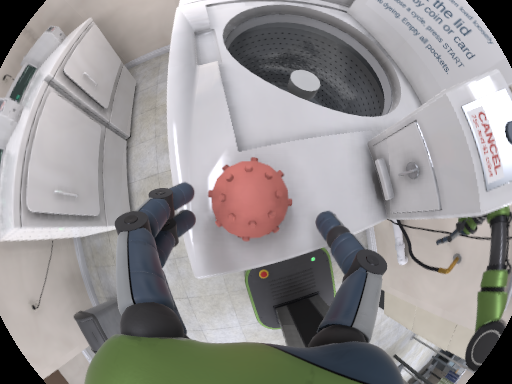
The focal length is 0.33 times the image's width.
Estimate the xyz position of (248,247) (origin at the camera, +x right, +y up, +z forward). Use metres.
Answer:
(-0.008, -0.058, 0.173)

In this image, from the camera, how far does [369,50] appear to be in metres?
0.289

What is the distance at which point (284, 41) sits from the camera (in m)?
0.436

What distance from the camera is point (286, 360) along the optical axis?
0.074ft

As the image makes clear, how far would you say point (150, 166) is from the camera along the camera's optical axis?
1.096 m

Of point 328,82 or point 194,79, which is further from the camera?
point 328,82

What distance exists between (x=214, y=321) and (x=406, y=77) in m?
1.579

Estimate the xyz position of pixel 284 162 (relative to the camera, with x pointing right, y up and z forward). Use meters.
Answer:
(0.032, 0.033, 0.186)

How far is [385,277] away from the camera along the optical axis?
2.943 ft

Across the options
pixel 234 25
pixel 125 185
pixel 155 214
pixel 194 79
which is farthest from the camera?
pixel 125 185

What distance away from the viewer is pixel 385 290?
88.5 centimetres

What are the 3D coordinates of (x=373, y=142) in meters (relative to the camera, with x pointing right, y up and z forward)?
(0.153, 0.064, 0.180)

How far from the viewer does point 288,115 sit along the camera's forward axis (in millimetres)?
204

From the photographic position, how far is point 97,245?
0.982m

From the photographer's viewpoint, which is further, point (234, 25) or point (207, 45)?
point (234, 25)

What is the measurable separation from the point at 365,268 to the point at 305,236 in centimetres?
11.2

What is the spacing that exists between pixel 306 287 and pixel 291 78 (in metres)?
0.930

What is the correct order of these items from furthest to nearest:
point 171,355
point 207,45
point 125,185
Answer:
point 125,185, point 207,45, point 171,355

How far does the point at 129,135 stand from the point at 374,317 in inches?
61.83

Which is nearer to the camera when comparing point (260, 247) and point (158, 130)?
point (260, 247)

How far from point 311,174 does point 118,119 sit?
1.419 meters

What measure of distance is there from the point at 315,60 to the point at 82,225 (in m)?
1.287

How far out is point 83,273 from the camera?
0.867 meters
